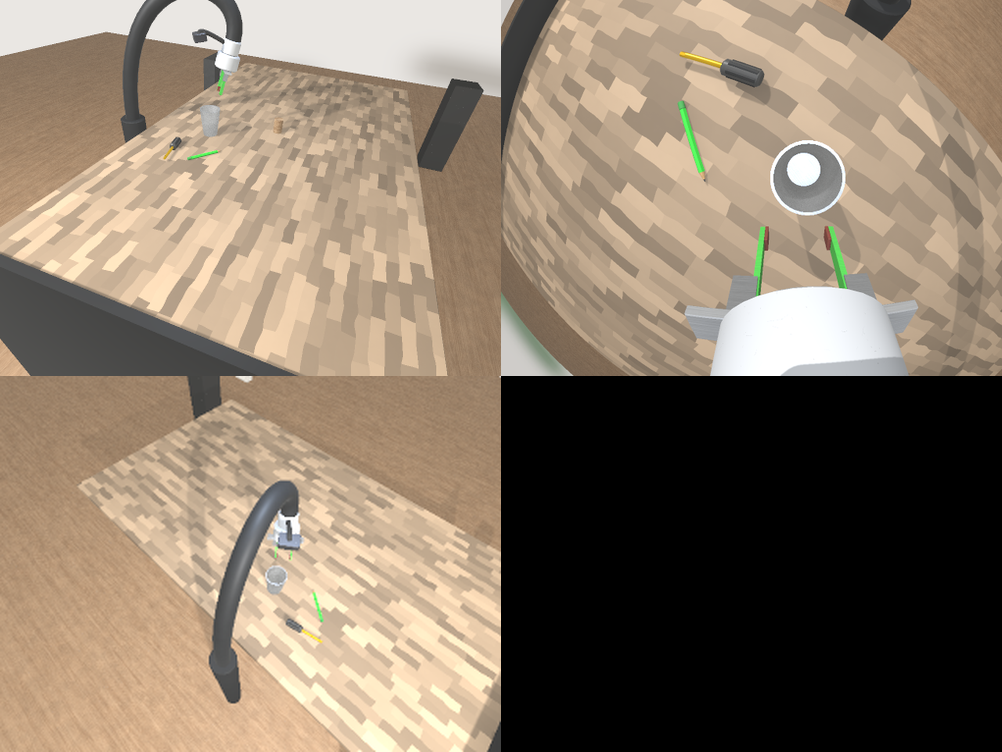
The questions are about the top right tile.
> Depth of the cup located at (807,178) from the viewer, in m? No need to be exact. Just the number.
0.32
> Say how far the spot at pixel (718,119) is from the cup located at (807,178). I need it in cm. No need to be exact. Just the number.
15
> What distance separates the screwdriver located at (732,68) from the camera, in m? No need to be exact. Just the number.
0.29
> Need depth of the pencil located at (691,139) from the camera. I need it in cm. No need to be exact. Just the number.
33
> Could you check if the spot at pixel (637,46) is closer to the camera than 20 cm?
no
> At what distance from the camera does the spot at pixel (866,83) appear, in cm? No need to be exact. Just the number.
28
